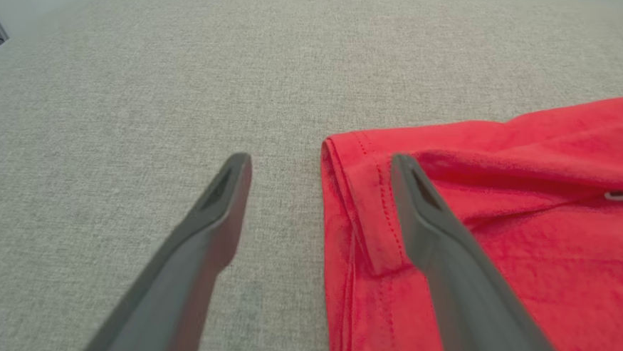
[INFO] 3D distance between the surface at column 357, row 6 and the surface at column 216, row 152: 22.0 centimetres.
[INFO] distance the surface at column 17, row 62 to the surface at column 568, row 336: 39.6 centimetres.
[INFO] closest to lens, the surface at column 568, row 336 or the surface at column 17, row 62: The surface at column 568, row 336.
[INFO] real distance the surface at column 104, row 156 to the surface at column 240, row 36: 14.6 centimetres.
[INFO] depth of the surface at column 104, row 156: 19.3 centimetres.
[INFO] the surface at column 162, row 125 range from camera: 20.7 centimetres.
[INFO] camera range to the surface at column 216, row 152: 19.3 centimetres.
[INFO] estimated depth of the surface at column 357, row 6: 32.1 centimetres.
